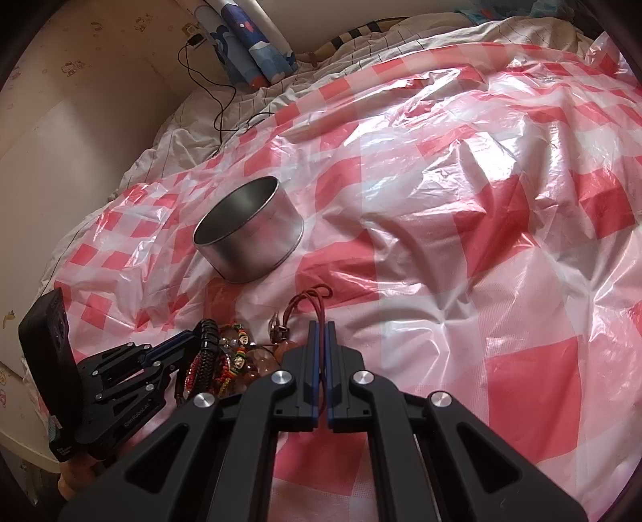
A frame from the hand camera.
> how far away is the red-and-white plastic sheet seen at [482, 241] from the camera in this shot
0.118 meters
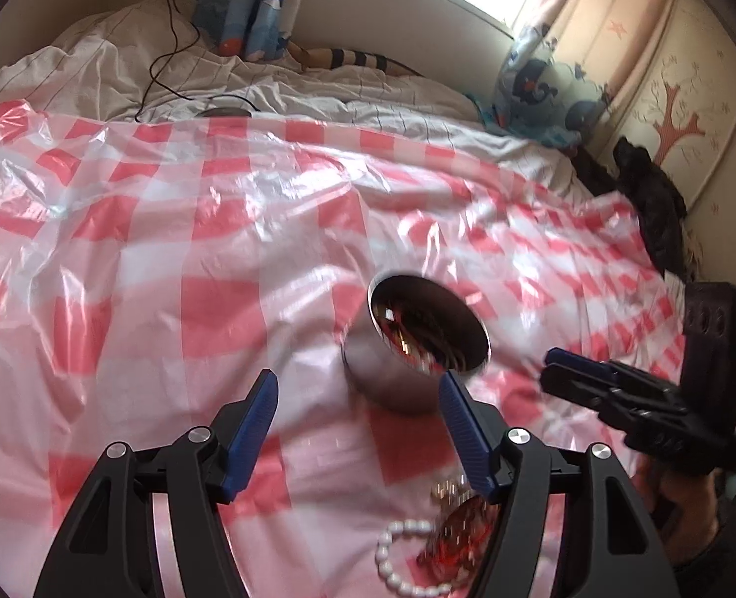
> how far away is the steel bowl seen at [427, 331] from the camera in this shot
0.247 meters
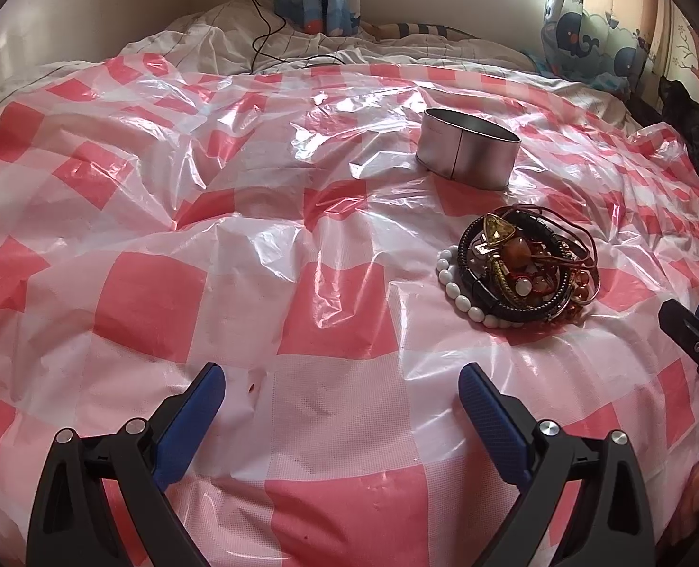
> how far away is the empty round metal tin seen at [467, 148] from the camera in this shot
0.211 meters
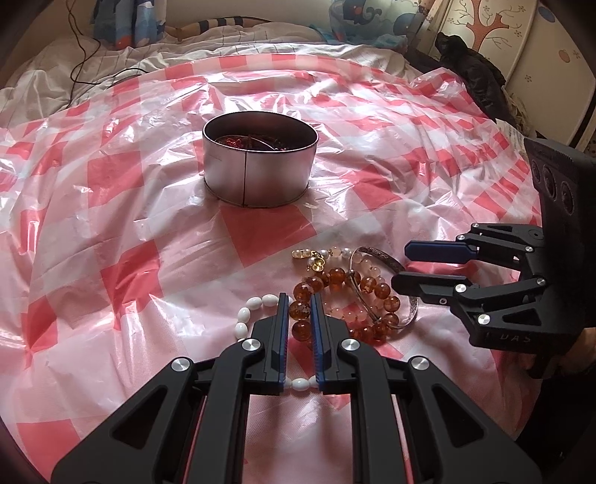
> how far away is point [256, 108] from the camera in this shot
0.276 meters
